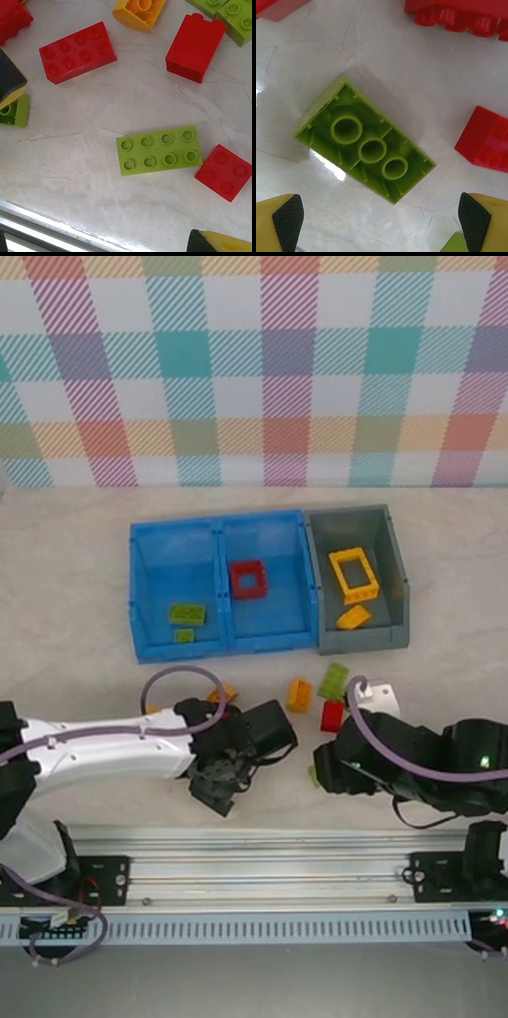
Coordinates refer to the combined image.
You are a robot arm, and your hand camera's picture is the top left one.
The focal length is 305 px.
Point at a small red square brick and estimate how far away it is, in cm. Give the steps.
Location: (226, 172)
Opposite edges: (212, 190), (237, 155)
Span in pixels = sqrt((237 - 212)**2 + (190 - 155)**2) = 43 px
Physical span ~ 3.1 cm
Distance = focal length * physical span / span in pixels = 305 * 3.1 / 43 = 22.0 cm
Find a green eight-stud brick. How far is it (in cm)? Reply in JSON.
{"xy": [159, 150], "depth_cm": 23.8}
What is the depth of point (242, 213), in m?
0.23
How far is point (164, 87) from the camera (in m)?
0.26
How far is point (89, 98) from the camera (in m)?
0.28
